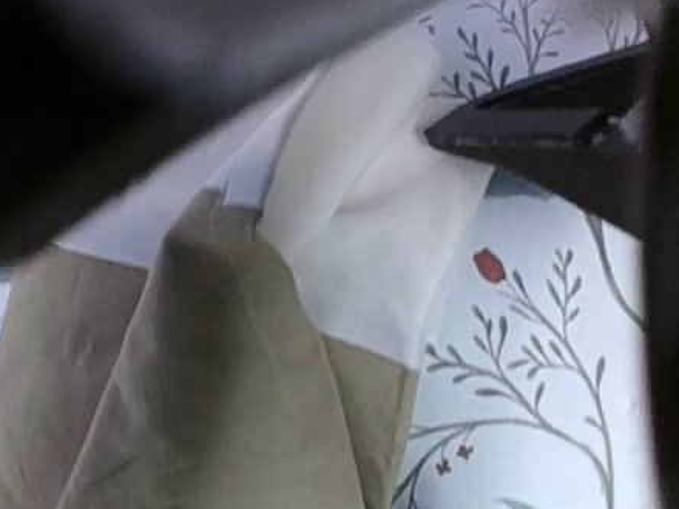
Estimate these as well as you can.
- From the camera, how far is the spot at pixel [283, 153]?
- 12.9 cm
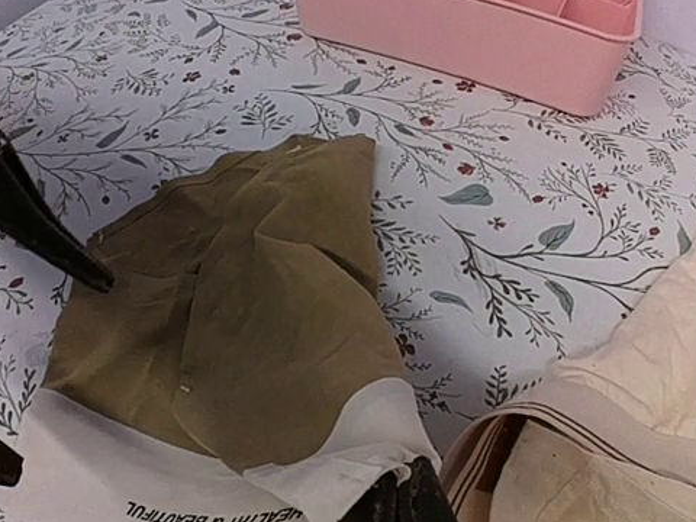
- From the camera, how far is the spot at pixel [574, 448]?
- 17.5 cm
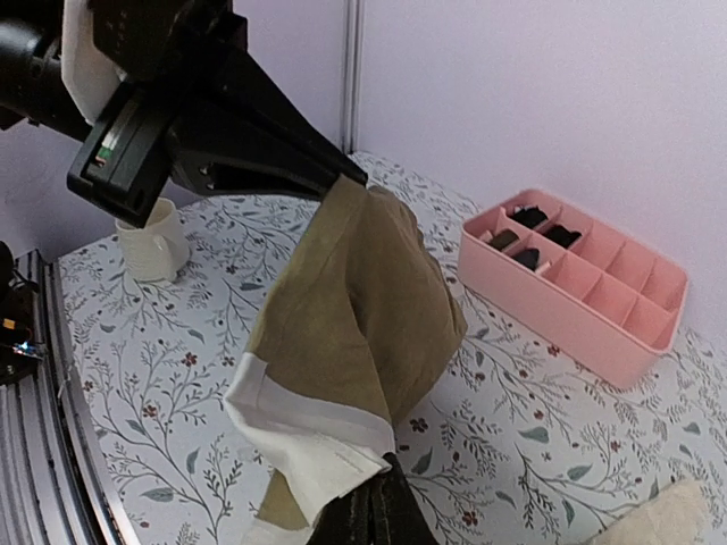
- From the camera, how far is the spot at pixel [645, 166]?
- 44.7 cm
